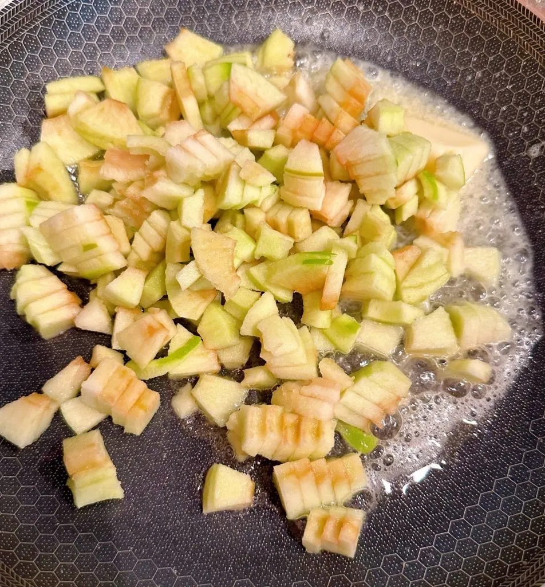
the scored apple cube near x=280, y=433 len (centimetres): 4.4
the scored apple cube near x=280, y=433 camera distance (centimetres): 29.1
